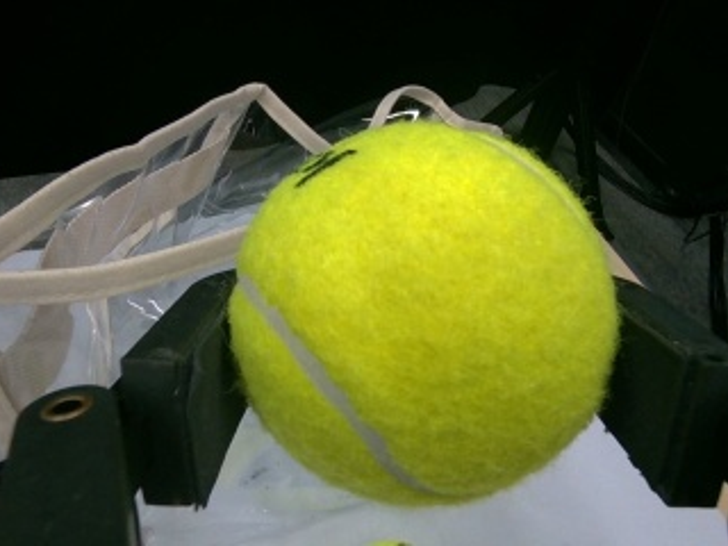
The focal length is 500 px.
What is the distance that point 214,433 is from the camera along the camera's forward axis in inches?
3.03

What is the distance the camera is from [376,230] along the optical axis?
0.067 metres

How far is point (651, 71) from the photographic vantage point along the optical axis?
1.343 m

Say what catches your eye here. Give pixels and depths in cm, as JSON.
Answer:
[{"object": "held ball", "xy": [424, 312], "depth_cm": 6.5}]

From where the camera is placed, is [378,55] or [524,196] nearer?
[524,196]

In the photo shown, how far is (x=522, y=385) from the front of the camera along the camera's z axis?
2.63 inches

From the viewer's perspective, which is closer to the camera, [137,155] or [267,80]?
[137,155]

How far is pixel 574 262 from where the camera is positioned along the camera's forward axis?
0.231 feet

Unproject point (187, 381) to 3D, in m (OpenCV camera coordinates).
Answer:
(-0.024, 0.015, 0.068)

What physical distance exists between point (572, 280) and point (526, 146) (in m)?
1.572

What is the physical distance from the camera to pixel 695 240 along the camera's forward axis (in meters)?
1.416

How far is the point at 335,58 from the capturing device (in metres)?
1.269

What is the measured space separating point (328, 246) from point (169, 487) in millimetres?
41

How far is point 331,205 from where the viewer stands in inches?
2.81

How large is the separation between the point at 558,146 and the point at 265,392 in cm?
171.6

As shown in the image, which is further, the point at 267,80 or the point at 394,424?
the point at 267,80

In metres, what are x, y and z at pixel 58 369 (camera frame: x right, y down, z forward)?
(-0.110, 0.035, 0.178)

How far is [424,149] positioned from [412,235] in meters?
0.016
